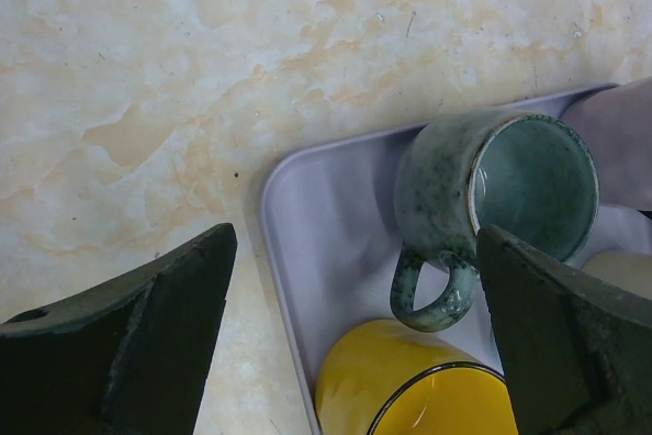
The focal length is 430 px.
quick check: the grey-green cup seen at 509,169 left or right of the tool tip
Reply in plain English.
Going by the photo, right.
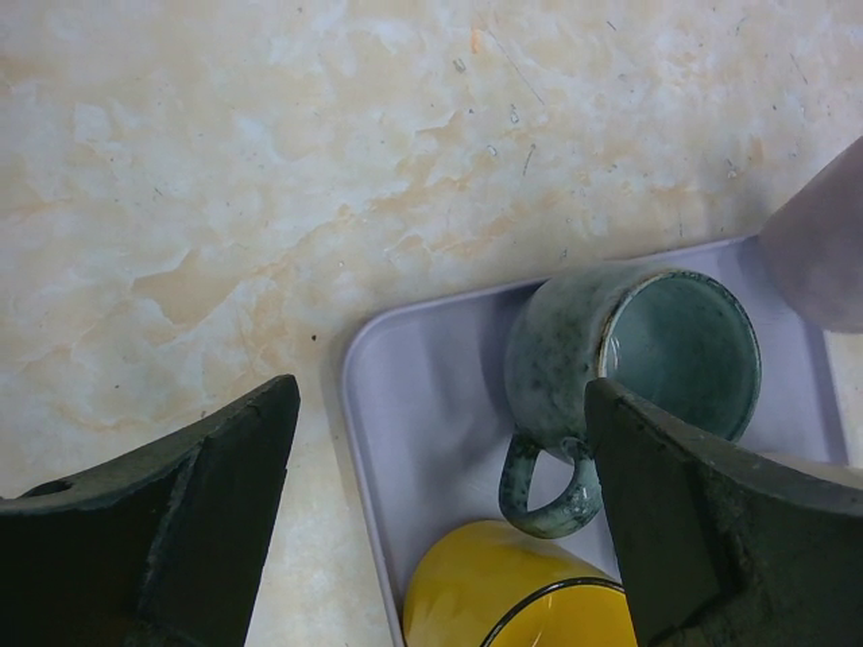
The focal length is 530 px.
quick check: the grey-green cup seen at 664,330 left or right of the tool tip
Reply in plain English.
Going by the photo, right.
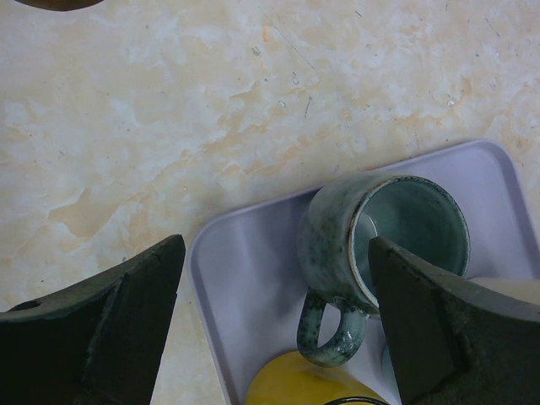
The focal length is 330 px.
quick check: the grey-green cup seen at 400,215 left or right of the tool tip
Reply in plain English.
Going by the photo, right.
